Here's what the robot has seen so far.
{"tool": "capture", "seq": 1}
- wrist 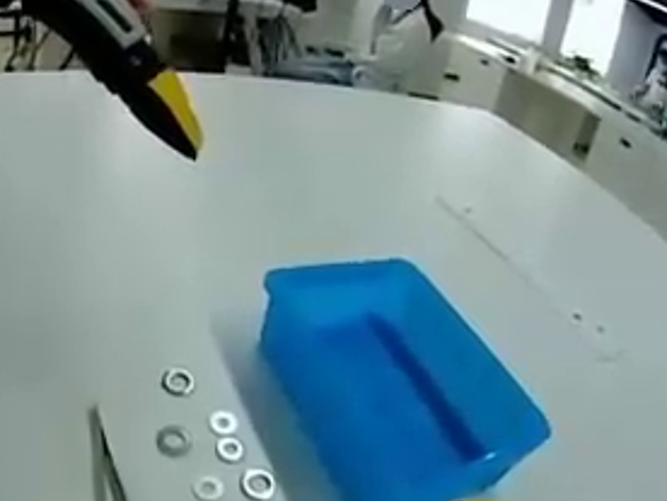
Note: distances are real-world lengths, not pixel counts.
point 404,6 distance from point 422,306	225.8 cm
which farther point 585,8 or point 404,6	point 585,8
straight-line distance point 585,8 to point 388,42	464.8 cm
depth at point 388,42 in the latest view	221.7 cm
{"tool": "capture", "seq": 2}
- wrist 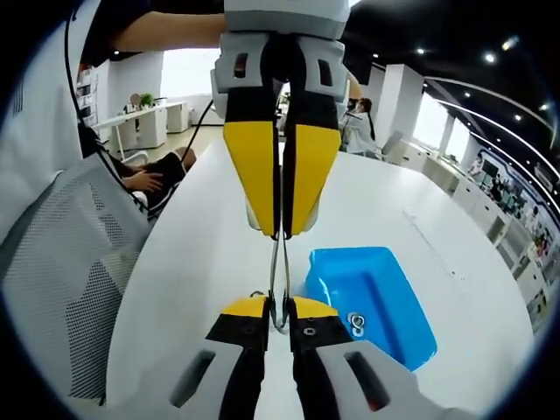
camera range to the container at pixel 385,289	21.3 cm
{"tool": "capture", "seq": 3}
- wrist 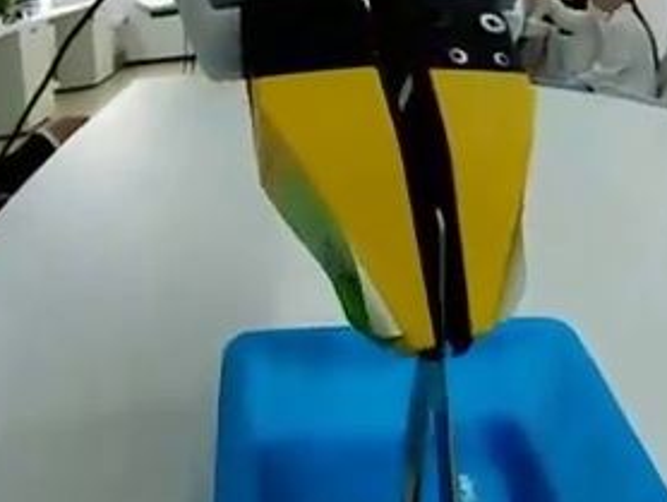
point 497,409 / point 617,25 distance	214.8 cm
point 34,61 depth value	281.3 cm
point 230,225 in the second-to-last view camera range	29.8 cm
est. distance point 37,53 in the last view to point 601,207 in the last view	357.2 cm
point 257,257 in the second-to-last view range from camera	25.4 cm
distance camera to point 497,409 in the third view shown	18.7 cm
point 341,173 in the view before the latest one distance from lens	56.6 cm
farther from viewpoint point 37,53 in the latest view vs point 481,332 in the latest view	point 37,53 in the latest view
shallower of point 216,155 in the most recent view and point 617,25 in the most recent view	point 216,155 in the most recent view
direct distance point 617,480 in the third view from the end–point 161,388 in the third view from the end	34.4 cm
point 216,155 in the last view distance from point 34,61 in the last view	329.2 cm
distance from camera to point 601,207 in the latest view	37.6 cm
